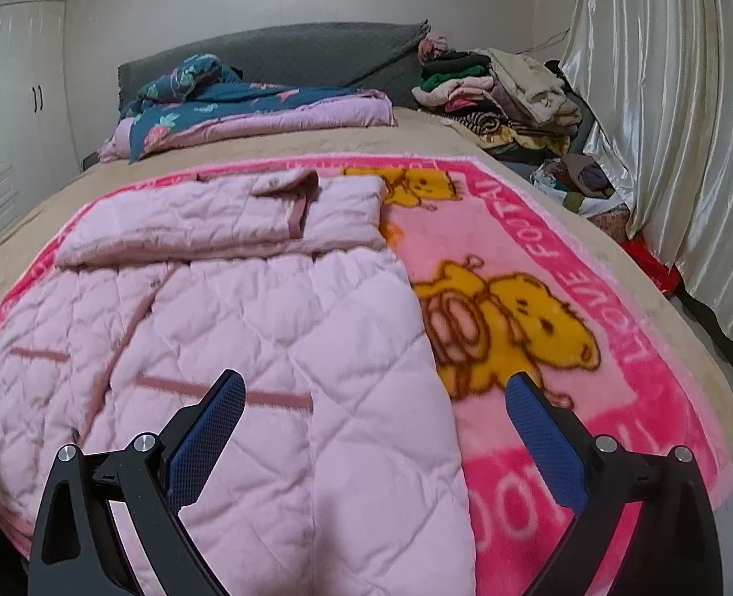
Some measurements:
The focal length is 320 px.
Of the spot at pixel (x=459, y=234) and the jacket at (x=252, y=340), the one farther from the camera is the spot at pixel (x=459, y=234).
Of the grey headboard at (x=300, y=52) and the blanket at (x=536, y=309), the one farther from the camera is the grey headboard.
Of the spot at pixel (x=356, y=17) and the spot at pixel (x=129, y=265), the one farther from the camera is the spot at pixel (x=356, y=17).
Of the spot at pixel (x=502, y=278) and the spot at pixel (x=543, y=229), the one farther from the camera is the spot at pixel (x=543, y=229).
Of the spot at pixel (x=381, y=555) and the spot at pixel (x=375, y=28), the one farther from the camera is the spot at pixel (x=375, y=28).
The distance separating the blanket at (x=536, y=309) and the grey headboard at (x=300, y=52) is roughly 206.5 cm.
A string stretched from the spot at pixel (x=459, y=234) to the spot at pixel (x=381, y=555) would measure 39.7 cm.
